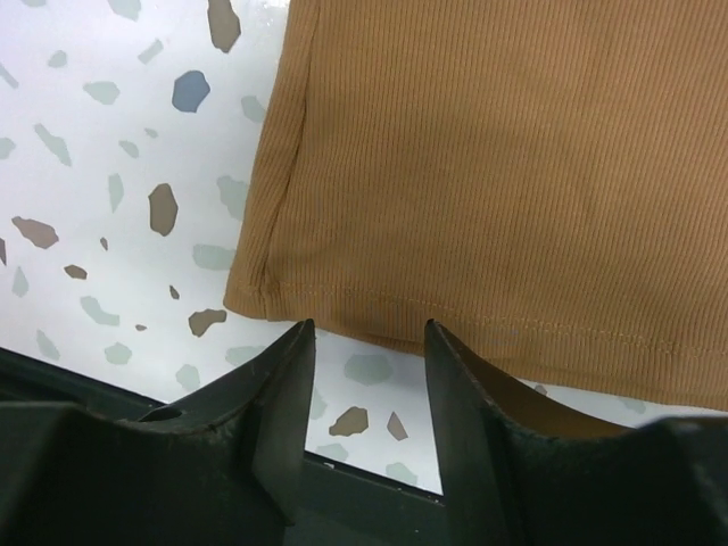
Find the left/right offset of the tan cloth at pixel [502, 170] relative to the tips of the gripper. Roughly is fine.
For the tan cloth: 4 centimeters to the right.
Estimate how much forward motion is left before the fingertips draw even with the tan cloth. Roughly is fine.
The tan cloth is 4 centimeters ahead.
